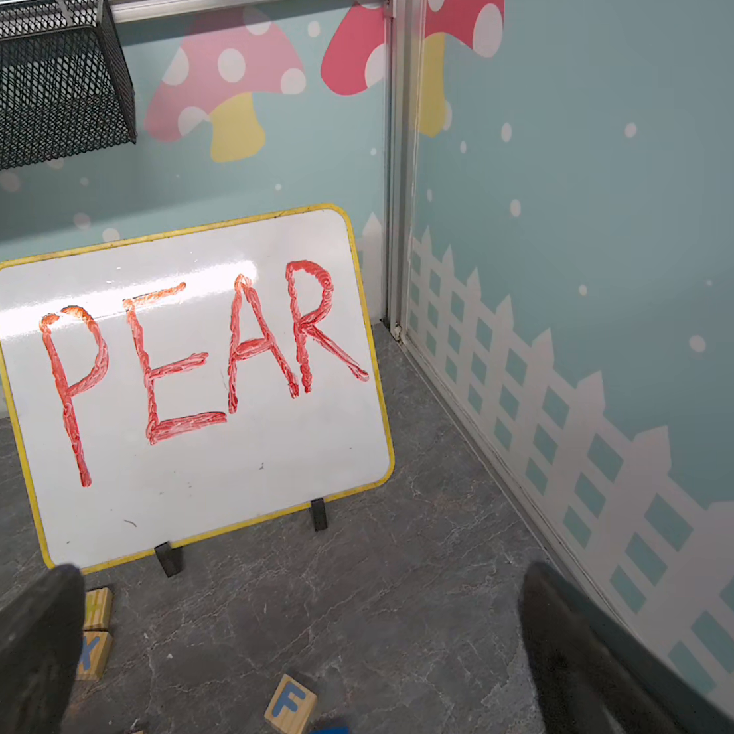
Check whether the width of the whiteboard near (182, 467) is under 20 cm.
No
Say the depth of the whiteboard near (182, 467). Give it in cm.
Depth: 43.9 cm.
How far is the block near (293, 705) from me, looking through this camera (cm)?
The block near (293, 705) sits about 34.0 cm away.
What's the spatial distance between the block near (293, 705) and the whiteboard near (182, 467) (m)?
Around 0.207 m, point to point.
